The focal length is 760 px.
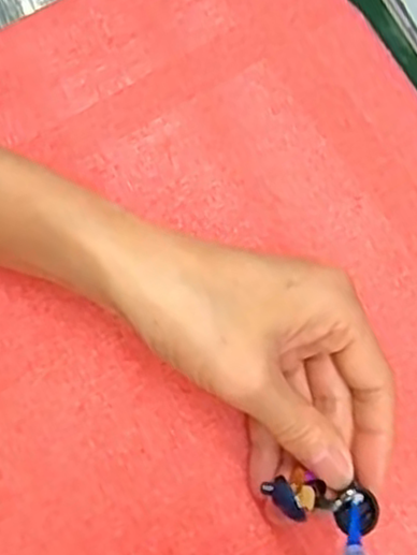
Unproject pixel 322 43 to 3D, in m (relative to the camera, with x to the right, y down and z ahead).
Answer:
(0.050, -0.103, 0.331)

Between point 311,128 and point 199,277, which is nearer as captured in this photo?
point 199,277

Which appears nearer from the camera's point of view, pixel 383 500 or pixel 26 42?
pixel 383 500

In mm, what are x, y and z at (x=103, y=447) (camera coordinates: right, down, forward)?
(-40, 65, 296)

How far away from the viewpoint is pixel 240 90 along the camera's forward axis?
1.071 ft

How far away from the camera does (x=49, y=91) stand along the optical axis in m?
0.323

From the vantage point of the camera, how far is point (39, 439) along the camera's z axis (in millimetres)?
295

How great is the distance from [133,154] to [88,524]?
149mm

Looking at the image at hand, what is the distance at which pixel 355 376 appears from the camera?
0.265 metres

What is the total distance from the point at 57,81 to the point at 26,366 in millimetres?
122

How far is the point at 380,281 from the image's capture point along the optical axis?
313 mm

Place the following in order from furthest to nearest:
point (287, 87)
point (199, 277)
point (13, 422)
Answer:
point (287, 87), point (13, 422), point (199, 277)

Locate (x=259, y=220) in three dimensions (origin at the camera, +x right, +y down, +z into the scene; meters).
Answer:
(0.021, -0.024, 0.317)

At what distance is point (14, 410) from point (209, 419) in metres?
0.076

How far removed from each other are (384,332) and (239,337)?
9.0cm

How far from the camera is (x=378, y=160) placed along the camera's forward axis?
323 millimetres

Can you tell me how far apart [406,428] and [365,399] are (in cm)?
4.5

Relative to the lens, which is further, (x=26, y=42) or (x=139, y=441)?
(x=26, y=42)

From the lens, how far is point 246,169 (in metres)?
0.320

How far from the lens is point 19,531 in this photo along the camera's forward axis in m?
0.289

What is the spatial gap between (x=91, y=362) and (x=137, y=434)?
1.31 inches

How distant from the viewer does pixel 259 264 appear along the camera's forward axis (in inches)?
10.05

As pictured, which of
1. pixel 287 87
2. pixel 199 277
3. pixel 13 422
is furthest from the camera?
pixel 287 87
